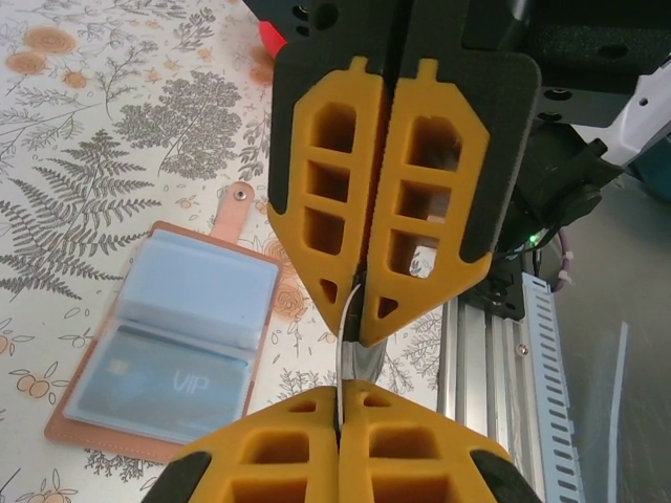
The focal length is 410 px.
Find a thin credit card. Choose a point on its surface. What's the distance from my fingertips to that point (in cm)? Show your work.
Where the fingertips would meet: at (339, 405), depth ≈ 9.3 cm
Thin credit card: at (152, 387), depth ≈ 24.7 cm
Forward = object depth − fingertip depth = 24.7 − 9.3 = 15.4 cm
Right of the fingertips ≈ -10.9 cm
Down from the fingertips ≈ 4.7 cm
Straight-line distance = √(forward² + right² + down²) = √(15.4² + (-10.9)² + 4.7²) = 19.4 cm
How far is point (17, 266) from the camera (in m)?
0.264
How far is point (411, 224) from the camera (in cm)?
8.8
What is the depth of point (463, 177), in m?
0.080
